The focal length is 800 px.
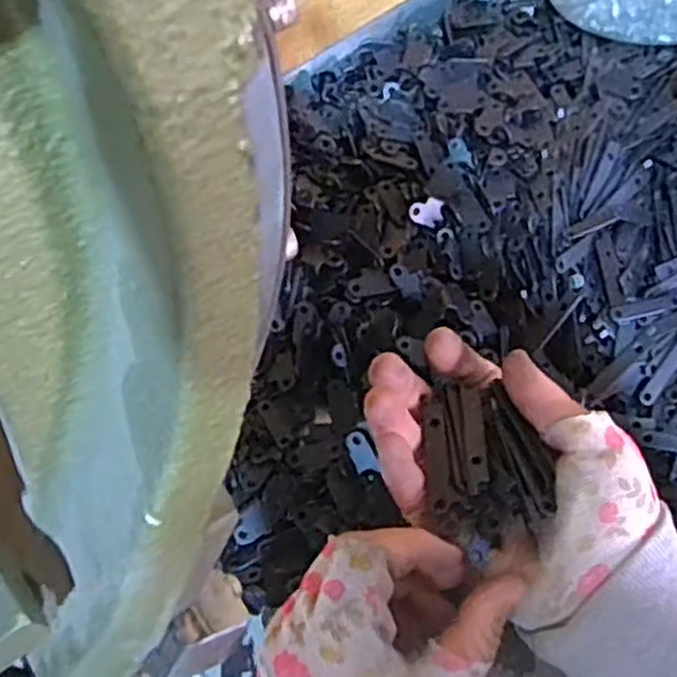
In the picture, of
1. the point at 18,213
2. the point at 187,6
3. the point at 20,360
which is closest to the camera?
the point at 187,6

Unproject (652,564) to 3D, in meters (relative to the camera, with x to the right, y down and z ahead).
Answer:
(0.120, 0.086, 0.288)

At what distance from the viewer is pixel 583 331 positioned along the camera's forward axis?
0.406 m

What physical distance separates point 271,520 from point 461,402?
12.6 centimetres

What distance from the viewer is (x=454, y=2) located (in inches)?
21.22

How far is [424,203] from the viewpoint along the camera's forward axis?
43.9 cm

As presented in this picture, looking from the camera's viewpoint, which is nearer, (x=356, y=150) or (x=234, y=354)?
(x=234, y=354)

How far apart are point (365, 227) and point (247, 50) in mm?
351

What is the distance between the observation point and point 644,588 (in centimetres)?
28.5

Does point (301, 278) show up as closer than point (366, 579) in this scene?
No

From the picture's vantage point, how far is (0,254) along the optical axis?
129 millimetres

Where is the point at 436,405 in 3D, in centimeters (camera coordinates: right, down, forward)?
(4.1, 2.8, 33.0)

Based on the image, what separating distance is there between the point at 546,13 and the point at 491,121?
4.53 inches

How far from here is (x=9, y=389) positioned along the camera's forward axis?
0.150 meters

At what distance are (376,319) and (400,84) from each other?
154 mm

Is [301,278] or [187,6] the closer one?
[187,6]

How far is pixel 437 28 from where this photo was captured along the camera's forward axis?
0.519m

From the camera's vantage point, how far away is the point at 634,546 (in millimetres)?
288

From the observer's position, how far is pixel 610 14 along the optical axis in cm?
49.8

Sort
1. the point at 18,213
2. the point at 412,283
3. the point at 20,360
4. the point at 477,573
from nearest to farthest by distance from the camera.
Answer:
1. the point at 18,213
2. the point at 20,360
3. the point at 477,573
4. the point at 412,283

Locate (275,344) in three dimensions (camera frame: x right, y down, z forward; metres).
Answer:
(-0.033, 0.004, 0.435)

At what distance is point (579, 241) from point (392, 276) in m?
0.102

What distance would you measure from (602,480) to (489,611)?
0.066 m
